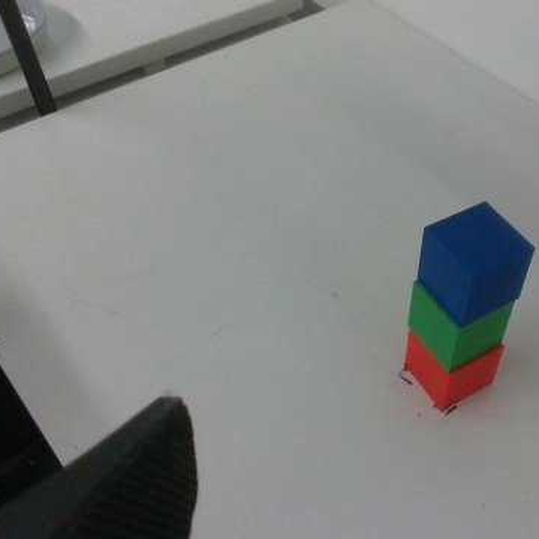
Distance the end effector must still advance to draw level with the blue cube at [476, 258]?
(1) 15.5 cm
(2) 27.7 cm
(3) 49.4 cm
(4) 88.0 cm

2

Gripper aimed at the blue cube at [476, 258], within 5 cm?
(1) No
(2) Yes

1

